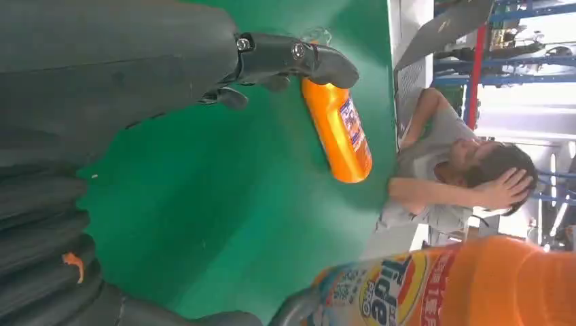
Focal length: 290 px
[request] Is it the case that pixel (424, 154) is closer to the camera than pixel (91, 176)? (yes/no)
[reply] no
[request] Where along the depth axis is pixel (119, 278), counting from the camera? Answer in a sentence.
[reply] The camera's distance to pixel (119, 278) comes out to 27.6 cm.
[request] Looking at this photo, is pixel (459, 195) farther from the camera than pixel (104, 251)? (yes/no)
[reply] yes
[request] Measure pixel (119, 278) to pixel (459, 195), straight line. Answer in a sentence.
[reply] The distance from pixel (119, 278) to pixel (459, 195) is 83.5 cm.
